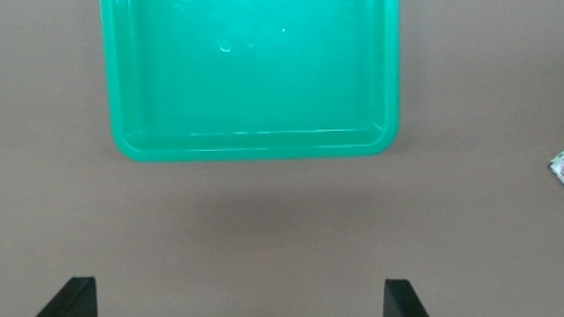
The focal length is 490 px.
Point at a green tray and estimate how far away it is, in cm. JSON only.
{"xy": [250, 32], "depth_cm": 57.3}
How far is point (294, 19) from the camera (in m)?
0.569
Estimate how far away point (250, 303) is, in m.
0.626
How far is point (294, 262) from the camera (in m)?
0.615
